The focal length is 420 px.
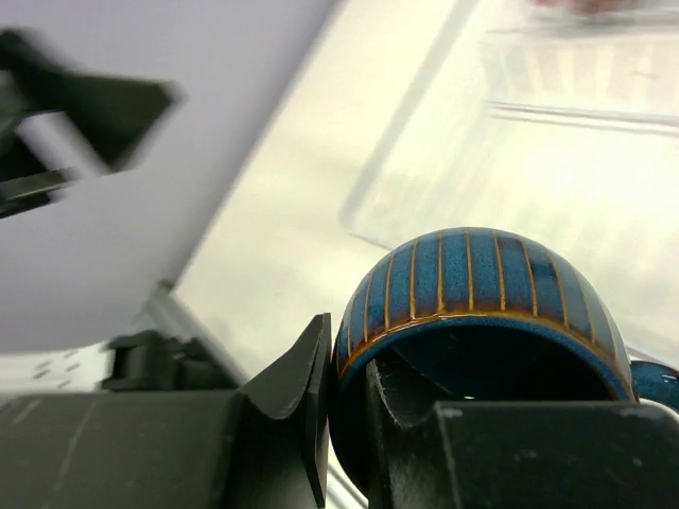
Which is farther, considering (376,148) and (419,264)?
(376,148)

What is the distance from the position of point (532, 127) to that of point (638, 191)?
13.0 cm

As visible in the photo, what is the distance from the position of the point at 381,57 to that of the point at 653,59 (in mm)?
373

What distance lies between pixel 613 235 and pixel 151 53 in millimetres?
684

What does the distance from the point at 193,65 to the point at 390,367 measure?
0.748m

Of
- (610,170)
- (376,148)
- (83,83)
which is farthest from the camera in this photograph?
(376,148)

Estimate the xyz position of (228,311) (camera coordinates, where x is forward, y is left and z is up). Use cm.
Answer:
(64.2, 18.4, -7.7)

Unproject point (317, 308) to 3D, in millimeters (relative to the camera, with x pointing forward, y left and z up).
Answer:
(531, 38, -59)

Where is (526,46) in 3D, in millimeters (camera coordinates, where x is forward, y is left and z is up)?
(488, -211, 254)

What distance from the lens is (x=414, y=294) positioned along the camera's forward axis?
0.101m

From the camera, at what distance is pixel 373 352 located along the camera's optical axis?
101 millimetres

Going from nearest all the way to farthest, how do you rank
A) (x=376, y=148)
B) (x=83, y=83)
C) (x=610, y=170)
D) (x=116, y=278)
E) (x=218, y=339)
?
1. (x=83, y=83)
2. (x=610, y=170)
3. (x=376, y=148)
4. (x=218, y=339)
5. (x=116, y=278)

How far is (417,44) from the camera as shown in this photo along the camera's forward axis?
61.1cm

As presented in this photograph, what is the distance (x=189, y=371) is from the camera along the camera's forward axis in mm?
545

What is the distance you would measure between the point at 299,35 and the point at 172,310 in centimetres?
56.9

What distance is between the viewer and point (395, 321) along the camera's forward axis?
0.098 meters

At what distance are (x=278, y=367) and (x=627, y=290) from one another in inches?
13.44

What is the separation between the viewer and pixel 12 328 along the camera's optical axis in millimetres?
653

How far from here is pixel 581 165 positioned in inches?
15.58

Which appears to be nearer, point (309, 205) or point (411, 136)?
point (411, 136)

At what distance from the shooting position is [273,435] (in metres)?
0.048

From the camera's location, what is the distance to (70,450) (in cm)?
3.2

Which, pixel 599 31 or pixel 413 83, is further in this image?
pixel 413 83
